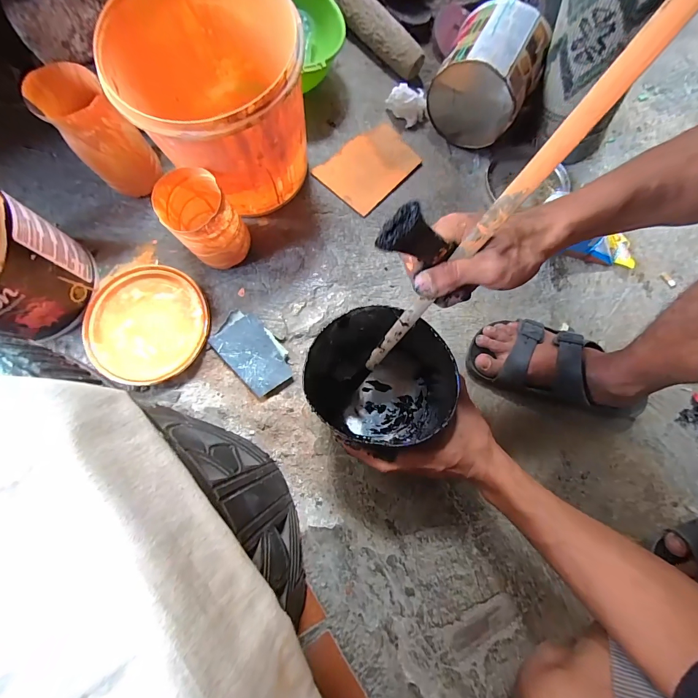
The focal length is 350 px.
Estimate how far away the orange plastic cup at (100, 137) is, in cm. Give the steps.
Edge pixels: (31, 70), (152, 189)
Real span ~ 24.1 cm
Apparent span = sqrt((152 - 31)**2 + (189 - 70)**2) = 170 px
Distance = focal length * real span / apparent span = 350 * 24.1 / 170 = 49.6 cm
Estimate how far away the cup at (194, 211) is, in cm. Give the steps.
Edge pixels: (169, 171), (232, 267)
Real span ~ 15.9 cm
Apparent span = sqrt((232 - 169)**2 + (267 - 171)**2) = 115 px
Distance = focal length * real span / apparent span = 350 * 15.9 / 115 = 48.4 cm
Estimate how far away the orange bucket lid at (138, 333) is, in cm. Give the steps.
Edge pixels: (81, 327), (210, 326)
Real span ~ 18.9 cm
Apparent span = sqrt((210 - 81)**2 + (327 - 326)**2) = 129 px
Distance = focal length * real span / apparent span = 350 * 18.9 / 129 = 51.3 cm
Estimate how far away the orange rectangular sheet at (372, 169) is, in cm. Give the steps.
Edge pixels: (336, 196), (400, 135)
Real span ~ 15.3 cm
Apparent span = sqrt((400 - 336)**2 + (196 - 135)**2) = 88 px
Distance = focal length * real span / apparent span = 350 * 15.3 / 88 = 60.9 cm
